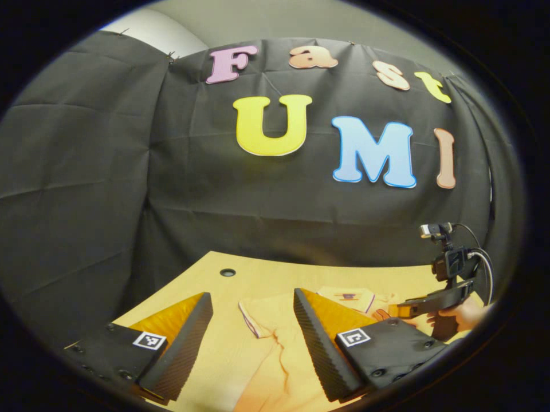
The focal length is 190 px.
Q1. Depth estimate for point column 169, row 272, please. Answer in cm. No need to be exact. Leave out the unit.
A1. 91

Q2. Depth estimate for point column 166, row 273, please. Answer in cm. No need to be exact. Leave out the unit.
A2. 91

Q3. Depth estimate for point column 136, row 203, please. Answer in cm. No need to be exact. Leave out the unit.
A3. 82

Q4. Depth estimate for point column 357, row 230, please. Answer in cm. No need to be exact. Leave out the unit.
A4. 74

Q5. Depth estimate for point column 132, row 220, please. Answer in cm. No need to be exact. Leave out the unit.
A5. 79

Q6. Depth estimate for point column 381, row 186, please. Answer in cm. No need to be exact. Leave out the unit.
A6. 71

